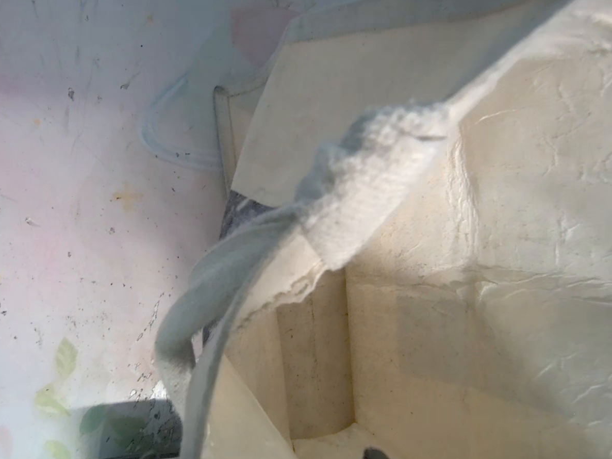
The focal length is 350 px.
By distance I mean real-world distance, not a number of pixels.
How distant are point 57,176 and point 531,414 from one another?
1.304 feet

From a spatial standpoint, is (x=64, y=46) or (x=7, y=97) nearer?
(x=7, y=97)

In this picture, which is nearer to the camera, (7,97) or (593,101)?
(593,101)

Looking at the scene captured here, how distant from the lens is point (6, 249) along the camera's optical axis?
0.796 feet

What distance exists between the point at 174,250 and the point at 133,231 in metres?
0.039

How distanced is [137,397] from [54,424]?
0.066 meters

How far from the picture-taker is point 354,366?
13.36 inches

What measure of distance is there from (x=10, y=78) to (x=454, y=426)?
439 mm

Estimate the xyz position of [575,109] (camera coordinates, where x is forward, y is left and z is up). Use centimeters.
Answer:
(22.3, -14.8, 6.1)

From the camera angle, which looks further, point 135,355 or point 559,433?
point 135,355

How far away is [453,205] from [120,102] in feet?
0.923

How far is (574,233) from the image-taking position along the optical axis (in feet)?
0.826

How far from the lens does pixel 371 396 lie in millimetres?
334

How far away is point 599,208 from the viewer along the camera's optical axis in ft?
0.783

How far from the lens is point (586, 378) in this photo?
0.246 metres

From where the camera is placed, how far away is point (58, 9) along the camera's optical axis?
27.0cm

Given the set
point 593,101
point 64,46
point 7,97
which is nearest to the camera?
point 593,101

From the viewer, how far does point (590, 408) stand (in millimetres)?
242

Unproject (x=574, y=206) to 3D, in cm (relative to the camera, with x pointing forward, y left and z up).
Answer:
(24.7, -16.7, 1.2)

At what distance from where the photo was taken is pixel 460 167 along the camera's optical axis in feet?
0.889

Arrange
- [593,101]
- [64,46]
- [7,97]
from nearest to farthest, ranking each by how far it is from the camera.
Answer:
[593,101] < [7,97] < [64,46]

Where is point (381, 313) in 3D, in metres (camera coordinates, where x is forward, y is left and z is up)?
(0.326, -0.067, -0.074)

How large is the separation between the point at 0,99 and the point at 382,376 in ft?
1.267
